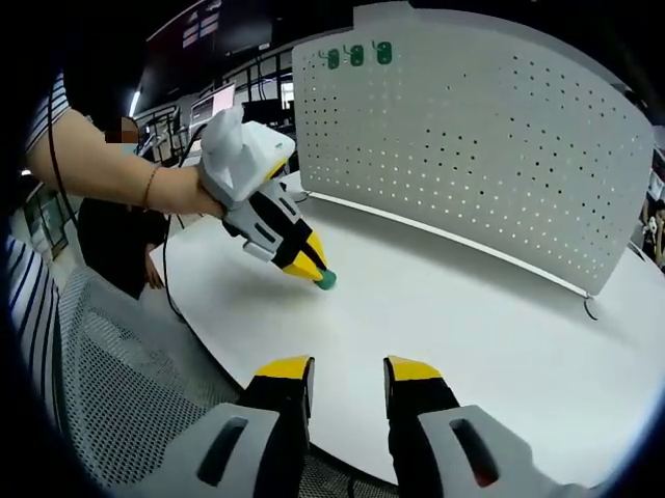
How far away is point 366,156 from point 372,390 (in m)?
0.370

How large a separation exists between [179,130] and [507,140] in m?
4.646

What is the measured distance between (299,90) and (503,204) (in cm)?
44.8

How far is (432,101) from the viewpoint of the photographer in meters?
0.253

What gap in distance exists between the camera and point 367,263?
31.9 centimetres

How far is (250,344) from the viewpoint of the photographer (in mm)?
214

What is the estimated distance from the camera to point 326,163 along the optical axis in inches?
17.27

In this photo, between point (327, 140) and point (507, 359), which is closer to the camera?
point (507, 359)

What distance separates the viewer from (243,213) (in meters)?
0.190

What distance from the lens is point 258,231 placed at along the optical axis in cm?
20.1

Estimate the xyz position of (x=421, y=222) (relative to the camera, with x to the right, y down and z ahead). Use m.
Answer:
(0.140, -0.059, 0.386)

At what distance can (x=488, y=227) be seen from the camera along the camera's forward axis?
309 millimetres

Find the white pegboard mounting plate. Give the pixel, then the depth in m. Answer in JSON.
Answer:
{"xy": [478, 145], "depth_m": 0.252}

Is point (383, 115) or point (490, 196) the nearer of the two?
point (490, 196)

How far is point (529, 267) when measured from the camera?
29.1 cm

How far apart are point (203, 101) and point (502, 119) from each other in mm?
926

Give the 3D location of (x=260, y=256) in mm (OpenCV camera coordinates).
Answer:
(-85, 2, 209)
